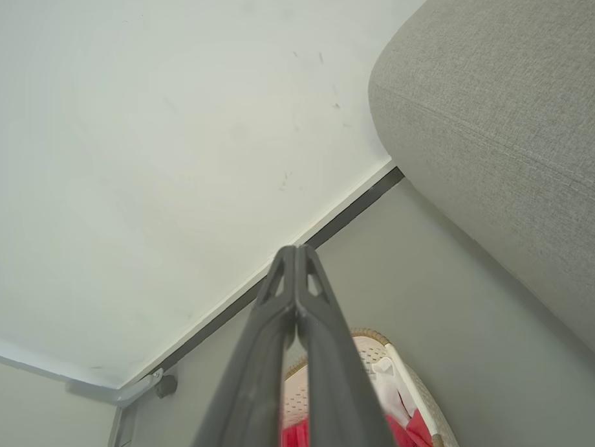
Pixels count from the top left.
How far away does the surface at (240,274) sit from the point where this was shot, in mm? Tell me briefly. The estimated depth of the surface at (240,274) from the camera is 836 mm.
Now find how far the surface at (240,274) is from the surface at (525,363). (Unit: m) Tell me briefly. From the surface at (525,363) to the surface at (240,274) it is 0.640 m.
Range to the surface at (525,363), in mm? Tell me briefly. The surface at (525,363) has a depth from the camera of 385 mm.
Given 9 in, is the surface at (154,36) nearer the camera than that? No.
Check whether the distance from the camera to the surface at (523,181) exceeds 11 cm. Yes.
